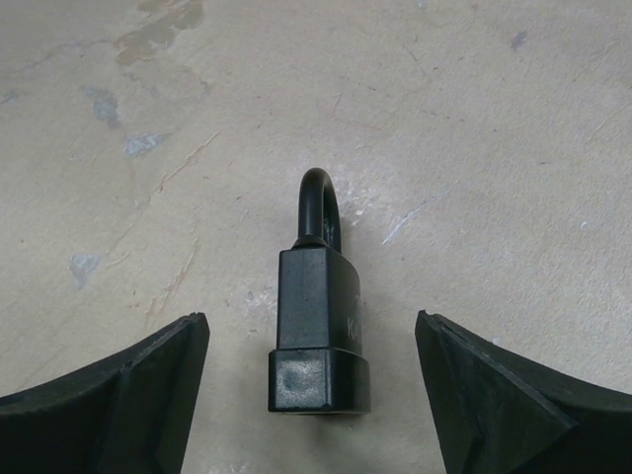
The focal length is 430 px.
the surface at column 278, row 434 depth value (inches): 6
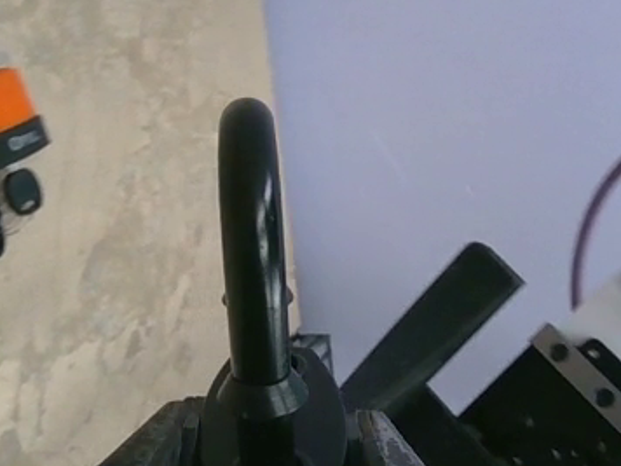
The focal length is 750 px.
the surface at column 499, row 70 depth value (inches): 27
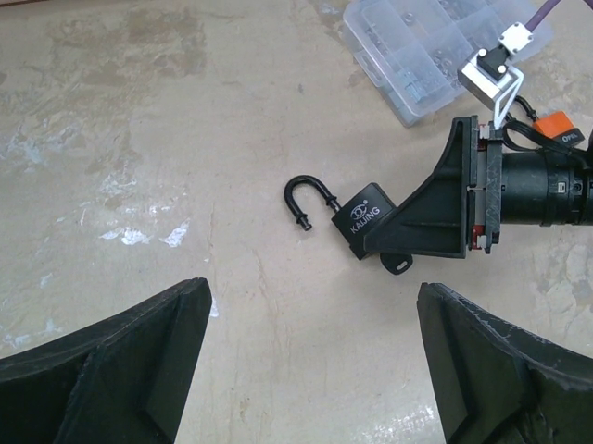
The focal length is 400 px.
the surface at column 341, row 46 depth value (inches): 17
